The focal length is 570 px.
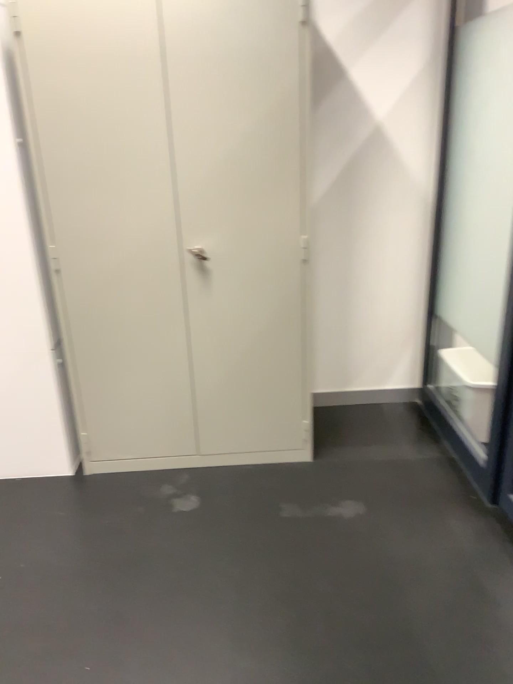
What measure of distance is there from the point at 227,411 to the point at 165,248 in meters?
0.74

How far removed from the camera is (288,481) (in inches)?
92.6

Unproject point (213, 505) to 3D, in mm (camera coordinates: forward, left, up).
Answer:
(2217, 163, -669)

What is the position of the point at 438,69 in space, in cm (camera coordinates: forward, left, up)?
(245, -79, 115)

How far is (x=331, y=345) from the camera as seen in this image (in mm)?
2896

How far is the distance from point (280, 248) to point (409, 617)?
4.32ft

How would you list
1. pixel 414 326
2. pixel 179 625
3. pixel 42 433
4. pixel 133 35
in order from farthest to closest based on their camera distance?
pixel 414 326 > pixel 42 433 > pixel 133 35 > pixel 179 625

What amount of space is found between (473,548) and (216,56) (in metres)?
1.89

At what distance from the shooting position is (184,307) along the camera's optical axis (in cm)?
223

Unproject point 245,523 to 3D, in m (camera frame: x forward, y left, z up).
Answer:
(2.11, 0.04, -0.71)

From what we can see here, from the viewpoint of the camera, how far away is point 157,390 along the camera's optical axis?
2357mm

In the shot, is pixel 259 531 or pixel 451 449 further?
pixel 451 449

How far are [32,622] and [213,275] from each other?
4.29ft

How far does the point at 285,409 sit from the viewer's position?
2.39m

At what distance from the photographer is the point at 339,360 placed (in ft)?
9.61

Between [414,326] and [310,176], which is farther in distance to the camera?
[414,326]

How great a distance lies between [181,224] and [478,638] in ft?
5.42

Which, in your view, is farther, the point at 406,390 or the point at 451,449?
the point at 406,390

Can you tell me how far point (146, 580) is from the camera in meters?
1.86

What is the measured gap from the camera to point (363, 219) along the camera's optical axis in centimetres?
267

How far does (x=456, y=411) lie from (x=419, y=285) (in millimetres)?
654

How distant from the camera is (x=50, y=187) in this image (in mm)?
2055

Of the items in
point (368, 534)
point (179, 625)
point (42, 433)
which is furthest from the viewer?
point (42, 433)
